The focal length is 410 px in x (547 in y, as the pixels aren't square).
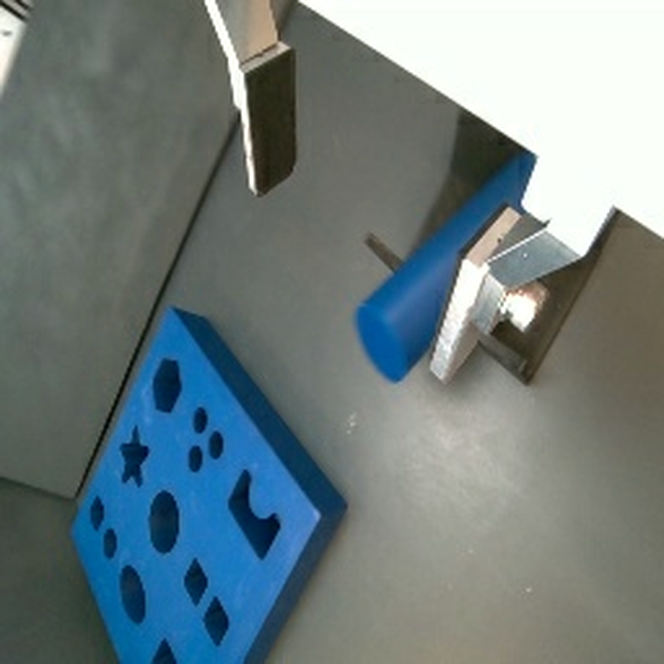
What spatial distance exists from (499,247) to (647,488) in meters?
0.235

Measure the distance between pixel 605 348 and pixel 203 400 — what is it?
0.321m

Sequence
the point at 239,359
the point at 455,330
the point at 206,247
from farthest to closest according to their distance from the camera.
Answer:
1. the point at 206,247
2. the point at 239,359
3. the point at 455,330

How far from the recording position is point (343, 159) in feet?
1.288

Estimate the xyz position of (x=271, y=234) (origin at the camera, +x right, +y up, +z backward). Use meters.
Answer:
(-0.056, 0.079, -0.425)

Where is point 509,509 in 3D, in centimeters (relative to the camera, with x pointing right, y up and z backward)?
(13.2, -9.4, -28.8)

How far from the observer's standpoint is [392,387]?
1.117ft

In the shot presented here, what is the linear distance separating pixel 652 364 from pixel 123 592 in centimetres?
47.0

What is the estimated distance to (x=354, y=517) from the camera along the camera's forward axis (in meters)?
0.343

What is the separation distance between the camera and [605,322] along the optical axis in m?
0.273

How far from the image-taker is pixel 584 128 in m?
0.061

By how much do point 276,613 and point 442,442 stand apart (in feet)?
0.561

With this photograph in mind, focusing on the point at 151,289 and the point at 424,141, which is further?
the point at 151,289

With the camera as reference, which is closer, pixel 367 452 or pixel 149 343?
pixel 367 452

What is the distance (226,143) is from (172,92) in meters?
0.069

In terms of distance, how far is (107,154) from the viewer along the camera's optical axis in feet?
1.453

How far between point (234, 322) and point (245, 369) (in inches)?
1.65

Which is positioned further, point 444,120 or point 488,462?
point 444,120

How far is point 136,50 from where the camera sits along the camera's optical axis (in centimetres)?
42.5

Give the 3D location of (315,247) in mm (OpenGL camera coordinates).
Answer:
(-9, 64, -396)

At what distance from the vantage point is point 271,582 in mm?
318

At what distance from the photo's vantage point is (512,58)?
6.5 cm

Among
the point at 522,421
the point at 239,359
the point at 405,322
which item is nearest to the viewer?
the point at 405,322
